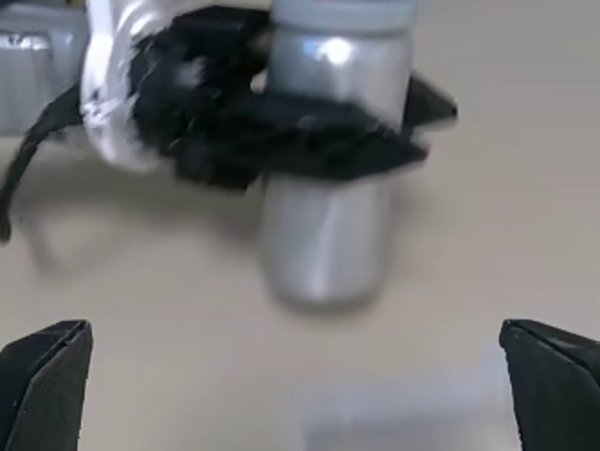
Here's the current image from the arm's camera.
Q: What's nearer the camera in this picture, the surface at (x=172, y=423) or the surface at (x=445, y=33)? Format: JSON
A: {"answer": "surface at (x=172, y=423)"}
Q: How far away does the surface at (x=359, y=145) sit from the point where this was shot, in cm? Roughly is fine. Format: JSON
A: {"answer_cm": 27}
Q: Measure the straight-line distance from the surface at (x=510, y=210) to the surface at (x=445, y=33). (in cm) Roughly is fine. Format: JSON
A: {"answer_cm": 30}
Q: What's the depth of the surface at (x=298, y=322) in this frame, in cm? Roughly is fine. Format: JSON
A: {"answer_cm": 33}
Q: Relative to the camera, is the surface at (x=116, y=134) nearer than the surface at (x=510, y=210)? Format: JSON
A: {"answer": true}
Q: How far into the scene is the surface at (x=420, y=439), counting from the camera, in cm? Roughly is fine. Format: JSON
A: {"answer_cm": 26}
